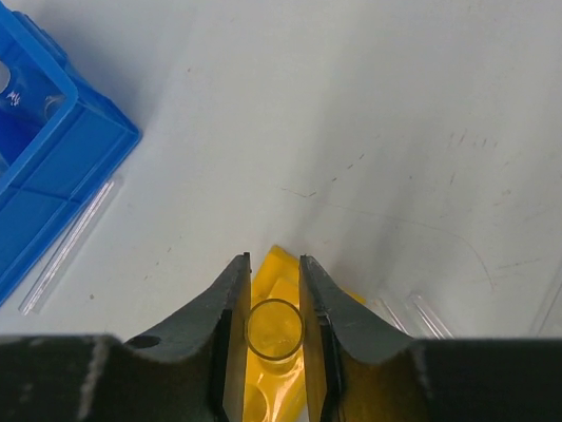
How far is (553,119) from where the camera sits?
0.279m

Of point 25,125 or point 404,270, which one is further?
point 25,125

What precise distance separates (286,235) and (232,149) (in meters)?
0.088

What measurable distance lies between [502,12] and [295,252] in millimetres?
233

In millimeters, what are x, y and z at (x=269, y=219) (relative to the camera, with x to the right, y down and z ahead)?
(-9, 7, 327)

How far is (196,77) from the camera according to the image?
0.371 meters

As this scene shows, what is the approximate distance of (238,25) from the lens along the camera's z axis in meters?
0.367

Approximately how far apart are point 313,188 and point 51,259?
257mm

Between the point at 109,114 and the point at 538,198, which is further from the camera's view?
the point at 109,114

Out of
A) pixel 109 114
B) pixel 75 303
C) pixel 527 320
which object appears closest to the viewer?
pixel 527 320

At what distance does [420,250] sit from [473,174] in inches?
2.55

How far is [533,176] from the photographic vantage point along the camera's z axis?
27.6 cm

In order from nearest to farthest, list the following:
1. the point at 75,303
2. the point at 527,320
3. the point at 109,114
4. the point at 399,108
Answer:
the point at 527,320 → the point at 399,108 → the point at 109,114 → the point at 75,303

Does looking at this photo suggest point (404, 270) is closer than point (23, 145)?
Yes

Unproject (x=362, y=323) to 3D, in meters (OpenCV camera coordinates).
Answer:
(0.017, 0.023, 0.085)

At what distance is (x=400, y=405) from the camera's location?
36 mm

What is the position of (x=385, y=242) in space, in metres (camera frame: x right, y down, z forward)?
(0.075, 0.022, 0.298)

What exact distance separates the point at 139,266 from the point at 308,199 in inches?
6.23

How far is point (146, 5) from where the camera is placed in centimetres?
40.4

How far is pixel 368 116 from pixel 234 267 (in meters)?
0.226

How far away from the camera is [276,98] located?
0.344m

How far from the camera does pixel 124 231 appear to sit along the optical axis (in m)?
0.366

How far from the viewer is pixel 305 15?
1.146ft
